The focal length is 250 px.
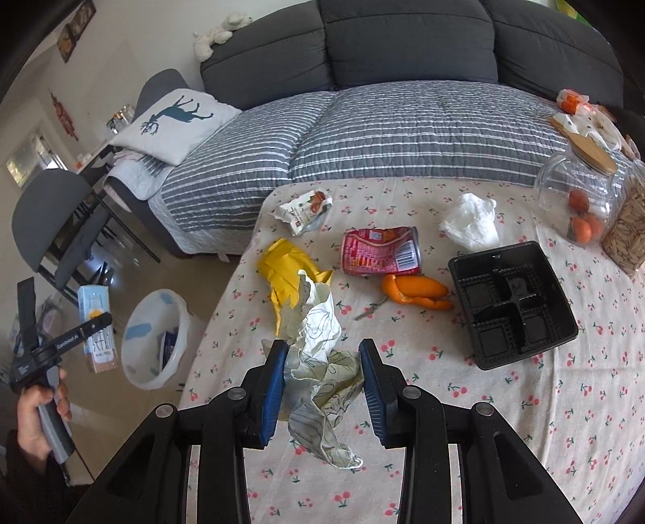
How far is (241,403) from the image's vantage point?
71 mm

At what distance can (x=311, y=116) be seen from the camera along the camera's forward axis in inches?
22.19

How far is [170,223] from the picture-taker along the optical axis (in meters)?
0.685

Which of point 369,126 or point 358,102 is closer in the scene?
point 369,126

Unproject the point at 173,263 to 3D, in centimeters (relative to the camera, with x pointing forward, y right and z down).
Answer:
(99.8, -69.5, -9.4)

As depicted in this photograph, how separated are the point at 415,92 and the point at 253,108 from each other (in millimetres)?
604

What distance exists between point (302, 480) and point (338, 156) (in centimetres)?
46.2

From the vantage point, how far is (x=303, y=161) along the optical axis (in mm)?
426

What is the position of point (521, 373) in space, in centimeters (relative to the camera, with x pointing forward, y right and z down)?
(16.6, 18.2, 8.3)

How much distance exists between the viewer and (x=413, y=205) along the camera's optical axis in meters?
0.316

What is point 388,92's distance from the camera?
0.507 metres

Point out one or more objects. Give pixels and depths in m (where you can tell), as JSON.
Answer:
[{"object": "black plastic tray", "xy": [512, 302], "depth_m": 0.186}, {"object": "red can", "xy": [379, 250], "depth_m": 0.257}, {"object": "carton", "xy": [102, 351]}, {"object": "snack packet", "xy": [304, 210], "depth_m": 0.363}, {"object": "crumpled pale paper wrapper", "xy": [323, 363], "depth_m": 0.108}, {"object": "table", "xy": [524, 423]}]

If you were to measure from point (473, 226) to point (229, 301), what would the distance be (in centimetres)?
32.0

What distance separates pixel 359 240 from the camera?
0.258m

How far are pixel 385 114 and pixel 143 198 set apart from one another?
740 mm

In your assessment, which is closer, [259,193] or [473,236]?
[473,236]

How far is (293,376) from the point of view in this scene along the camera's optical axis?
102 mm
